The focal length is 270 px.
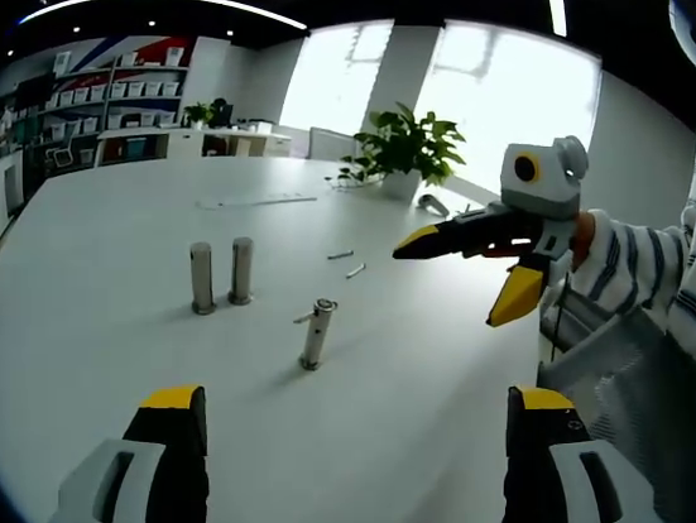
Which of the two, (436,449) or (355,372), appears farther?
(355,372)

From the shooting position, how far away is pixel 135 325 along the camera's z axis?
18.0 centimetres

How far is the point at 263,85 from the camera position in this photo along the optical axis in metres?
3.949

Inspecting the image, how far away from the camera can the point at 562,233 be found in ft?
0.544

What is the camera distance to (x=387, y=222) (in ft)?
2.069

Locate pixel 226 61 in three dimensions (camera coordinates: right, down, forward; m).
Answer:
(-2.289, -3.822, 3.638)

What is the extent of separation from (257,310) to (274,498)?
0.178 m

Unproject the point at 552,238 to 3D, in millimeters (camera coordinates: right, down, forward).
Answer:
(162, -21, 168)

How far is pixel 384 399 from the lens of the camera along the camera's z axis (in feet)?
0.641

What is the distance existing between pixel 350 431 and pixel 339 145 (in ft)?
6.225

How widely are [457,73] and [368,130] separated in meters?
1.242

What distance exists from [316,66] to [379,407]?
4345mm

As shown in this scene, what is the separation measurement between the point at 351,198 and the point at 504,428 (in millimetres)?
677

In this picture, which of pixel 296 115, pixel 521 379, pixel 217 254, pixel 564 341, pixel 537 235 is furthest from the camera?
pixel 296 115

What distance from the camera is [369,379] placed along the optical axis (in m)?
0.211

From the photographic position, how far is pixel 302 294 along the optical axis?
0.294m

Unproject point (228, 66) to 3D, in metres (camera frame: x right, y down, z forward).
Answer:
(-2.275, -3.741, 3.720)

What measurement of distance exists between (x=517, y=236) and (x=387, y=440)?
0.208 m

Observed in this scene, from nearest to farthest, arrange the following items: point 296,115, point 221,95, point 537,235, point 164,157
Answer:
point 537,235
point 164,157
point 296,115
point 221,95

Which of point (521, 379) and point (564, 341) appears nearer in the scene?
point (521, 379)

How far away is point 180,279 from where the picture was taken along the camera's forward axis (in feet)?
0.836

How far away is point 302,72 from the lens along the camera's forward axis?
11.202ft

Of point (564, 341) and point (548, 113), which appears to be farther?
point (548, 113)
